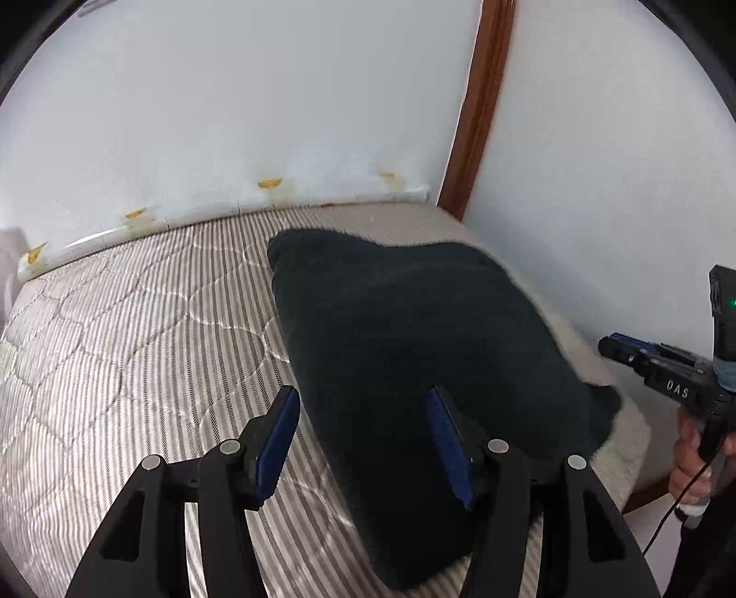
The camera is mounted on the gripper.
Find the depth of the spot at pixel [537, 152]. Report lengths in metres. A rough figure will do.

0.44 m

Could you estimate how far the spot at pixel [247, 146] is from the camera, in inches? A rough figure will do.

16 in

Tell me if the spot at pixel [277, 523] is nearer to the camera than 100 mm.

no

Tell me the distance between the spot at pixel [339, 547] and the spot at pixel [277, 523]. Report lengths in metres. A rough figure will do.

0.04 m

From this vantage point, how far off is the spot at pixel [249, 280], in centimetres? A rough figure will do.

31 cm

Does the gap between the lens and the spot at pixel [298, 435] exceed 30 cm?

no

